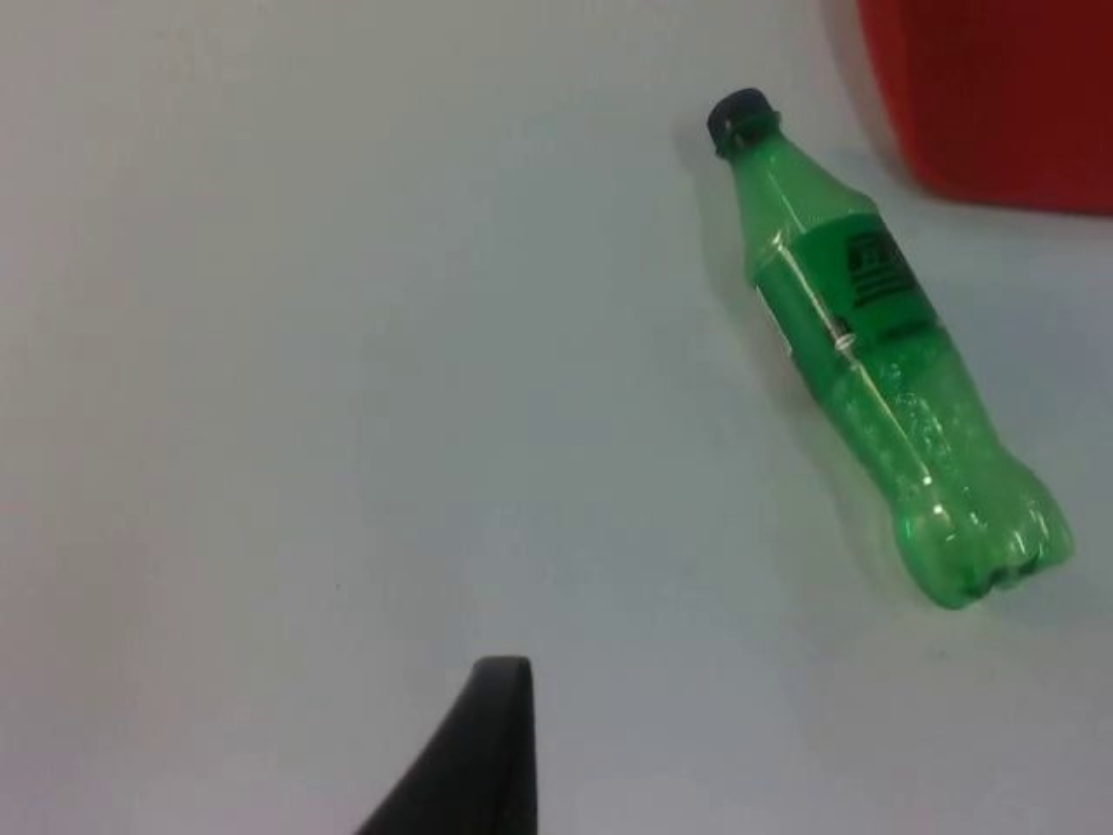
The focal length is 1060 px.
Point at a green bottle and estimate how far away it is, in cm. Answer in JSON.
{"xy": [979, 522], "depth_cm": 40.5}
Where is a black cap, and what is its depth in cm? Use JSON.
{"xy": [743, 117], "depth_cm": 47.6}
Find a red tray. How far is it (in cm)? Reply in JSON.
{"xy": [995, 86], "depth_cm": 54.6}
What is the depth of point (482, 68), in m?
0.521
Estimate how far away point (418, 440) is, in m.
0.442
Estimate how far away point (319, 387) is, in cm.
44.7
